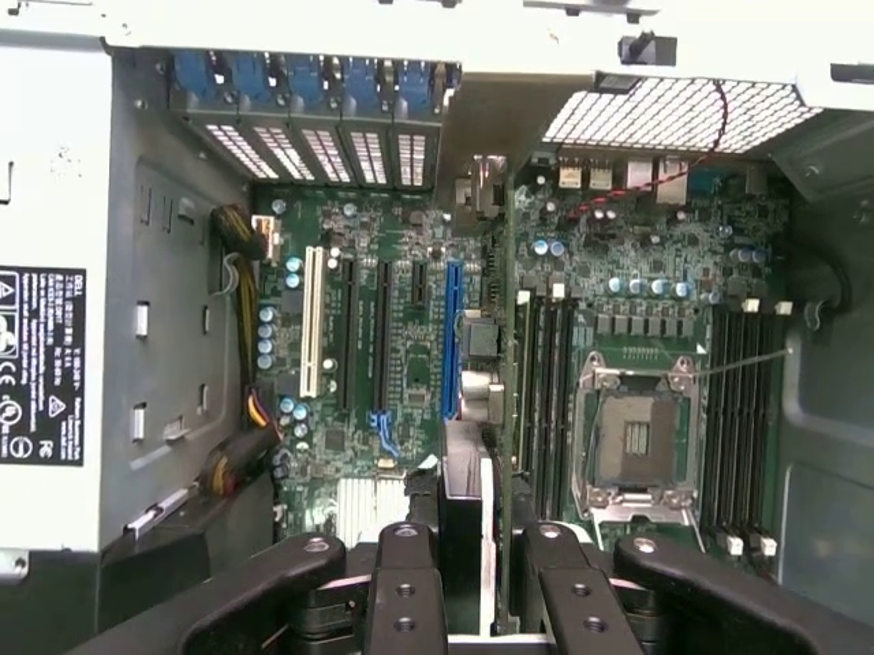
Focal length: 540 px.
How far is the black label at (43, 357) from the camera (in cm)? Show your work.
Real size ≈ 6.3 cm
Edge pixels: (43, 269), (43, 464)
Size in pixels = 464 − 269 = 195 px
Distance = focal length × real size ÷ size in pixels = 540 × 6.3 ÷ 195 = 17.4 cm
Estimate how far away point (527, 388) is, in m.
0.322
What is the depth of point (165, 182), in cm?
21.1
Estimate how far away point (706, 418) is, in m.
0.328
